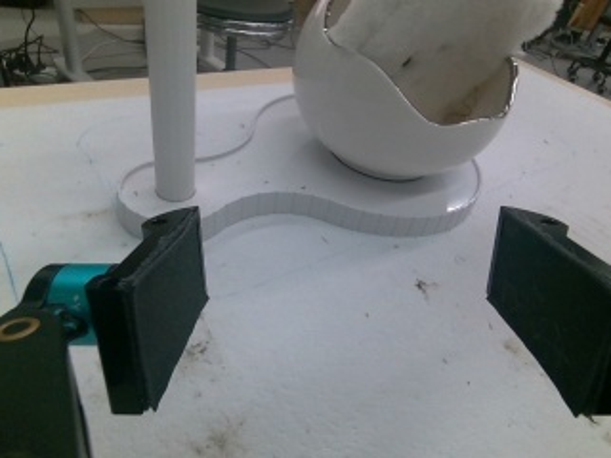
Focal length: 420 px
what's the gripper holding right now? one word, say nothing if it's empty nothing
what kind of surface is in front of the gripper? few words a dirty white tabletop
I want to know how far the white egg-shaped cup at (398, 115) is from the camera. Answer in a sentence. As far as I can tell, the white egg-shaped cup at (398, 115) is 0.211 m from the camera.
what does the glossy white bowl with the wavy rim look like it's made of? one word ceramic
